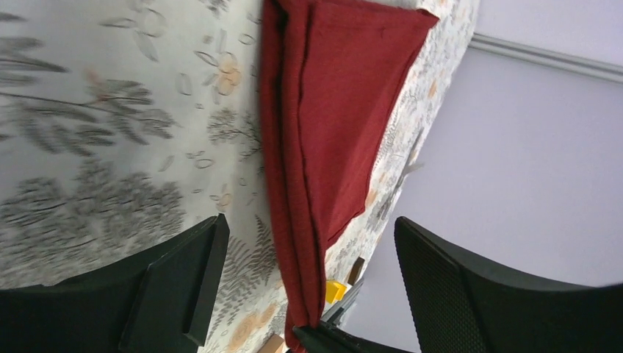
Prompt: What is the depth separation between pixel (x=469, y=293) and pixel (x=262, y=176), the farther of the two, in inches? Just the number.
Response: 4.6

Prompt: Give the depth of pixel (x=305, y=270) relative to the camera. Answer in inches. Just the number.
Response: 8.0

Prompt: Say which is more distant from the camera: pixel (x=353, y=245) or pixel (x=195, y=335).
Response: pixel (x=353, y=245)

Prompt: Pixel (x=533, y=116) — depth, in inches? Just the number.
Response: 31.2

